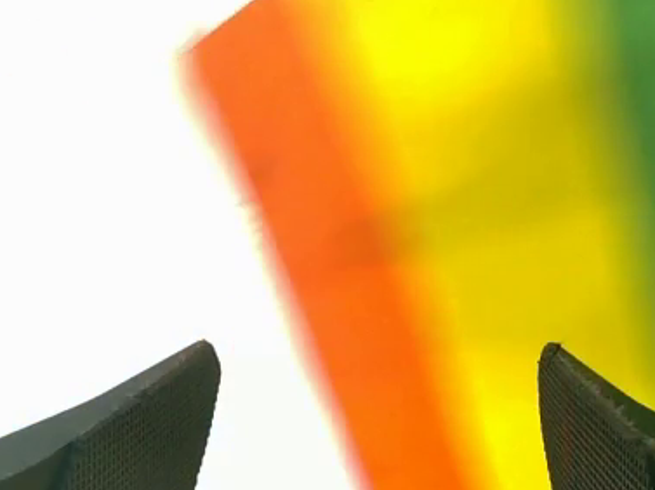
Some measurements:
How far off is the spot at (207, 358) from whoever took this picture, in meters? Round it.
0.15
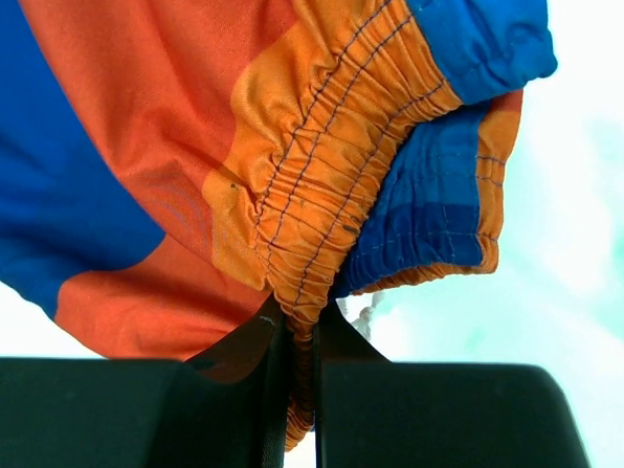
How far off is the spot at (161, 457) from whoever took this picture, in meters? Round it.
0.03
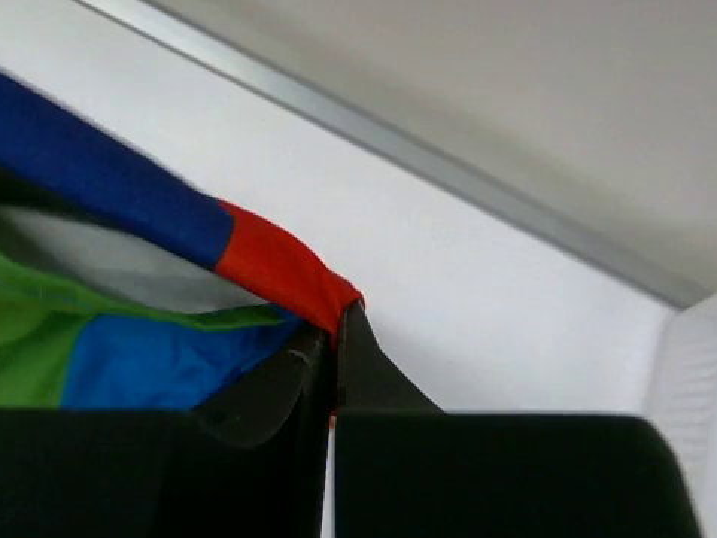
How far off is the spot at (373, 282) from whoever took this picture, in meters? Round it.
0.44
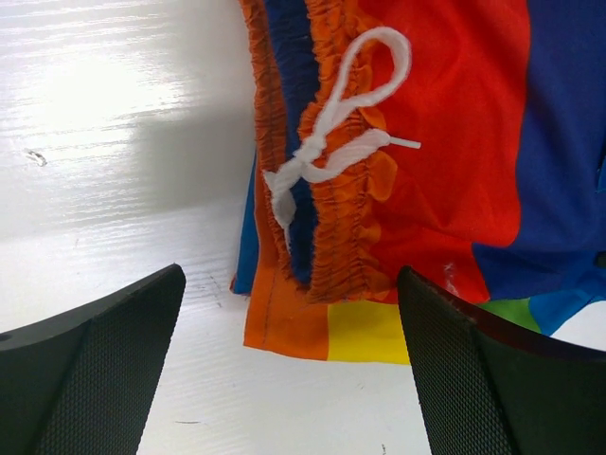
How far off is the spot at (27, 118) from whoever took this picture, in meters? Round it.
0.15
